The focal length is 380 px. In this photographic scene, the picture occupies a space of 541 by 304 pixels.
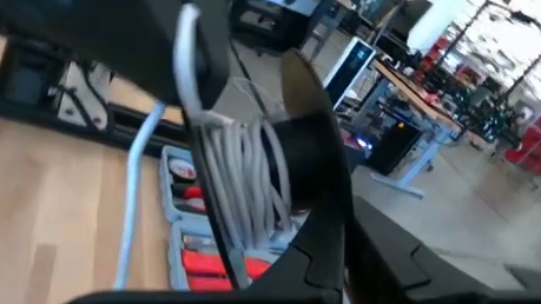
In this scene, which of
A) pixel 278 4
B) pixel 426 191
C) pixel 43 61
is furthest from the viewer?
pixel 426 191

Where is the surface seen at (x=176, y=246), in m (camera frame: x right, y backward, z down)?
(-0.090, -0.377, 0.092)

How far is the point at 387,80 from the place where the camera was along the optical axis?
3.299 metres

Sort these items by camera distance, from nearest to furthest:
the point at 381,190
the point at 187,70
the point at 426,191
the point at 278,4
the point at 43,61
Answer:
the point at 187,70, the point at 278,4, the point at 43,61, the point at 381,190, the point at 426,191

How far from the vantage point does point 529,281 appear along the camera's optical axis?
3.061 meters

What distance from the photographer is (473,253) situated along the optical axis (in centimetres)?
296.9

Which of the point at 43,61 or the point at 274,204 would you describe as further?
the point at 43,61

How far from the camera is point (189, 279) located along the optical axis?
35.2 centimetres

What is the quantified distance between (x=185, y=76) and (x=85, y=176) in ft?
1.257

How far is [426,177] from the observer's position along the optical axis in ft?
13.110

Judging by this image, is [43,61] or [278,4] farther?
[43,61]

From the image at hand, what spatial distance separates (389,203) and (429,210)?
0.558 meters

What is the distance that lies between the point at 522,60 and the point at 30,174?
4261mm

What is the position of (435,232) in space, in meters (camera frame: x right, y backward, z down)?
(1.332, -2.943, 0.651)

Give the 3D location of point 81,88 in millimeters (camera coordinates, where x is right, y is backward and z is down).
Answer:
(-225, -475, -76)

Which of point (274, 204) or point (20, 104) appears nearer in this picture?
point (274, 204)

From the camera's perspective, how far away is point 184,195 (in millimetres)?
452

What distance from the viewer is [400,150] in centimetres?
330.2

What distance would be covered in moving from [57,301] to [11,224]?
82mm

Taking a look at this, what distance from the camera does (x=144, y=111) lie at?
1.910 ft

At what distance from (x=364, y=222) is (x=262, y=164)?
0.043m

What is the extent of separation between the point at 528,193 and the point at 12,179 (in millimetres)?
6083

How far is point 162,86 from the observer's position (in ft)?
0.304
